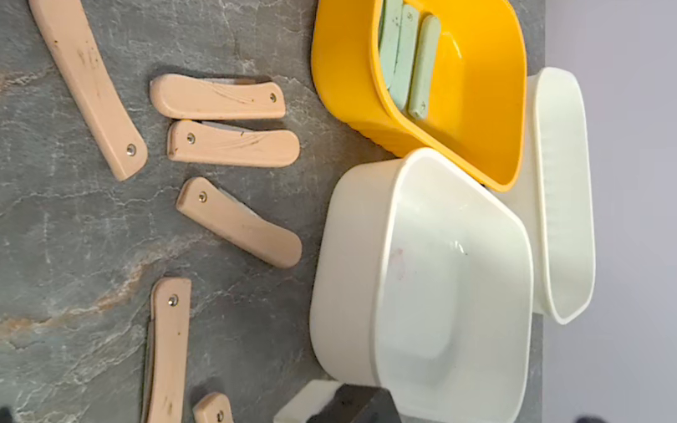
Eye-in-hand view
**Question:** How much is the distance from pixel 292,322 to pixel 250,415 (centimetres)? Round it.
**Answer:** roughly 6 centimetres

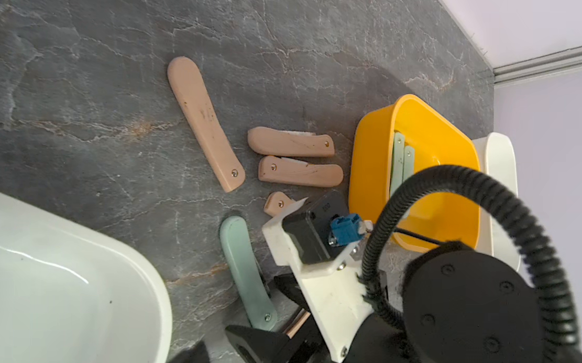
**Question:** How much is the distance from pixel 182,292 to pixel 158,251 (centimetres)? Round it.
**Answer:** roughly 3 centimetres

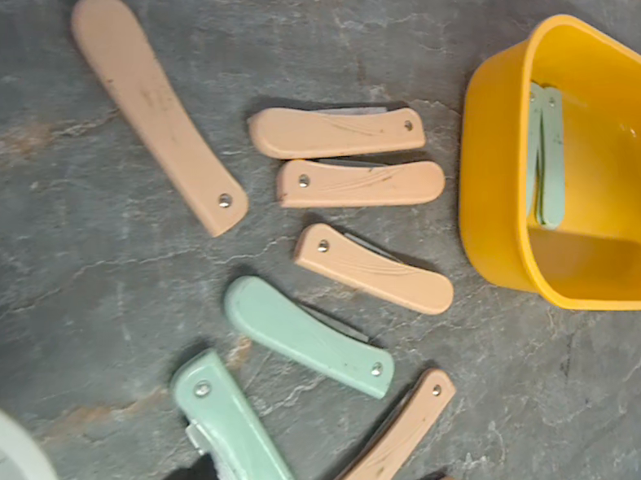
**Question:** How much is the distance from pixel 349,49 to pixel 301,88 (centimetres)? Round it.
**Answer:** roughly 4 centimetres

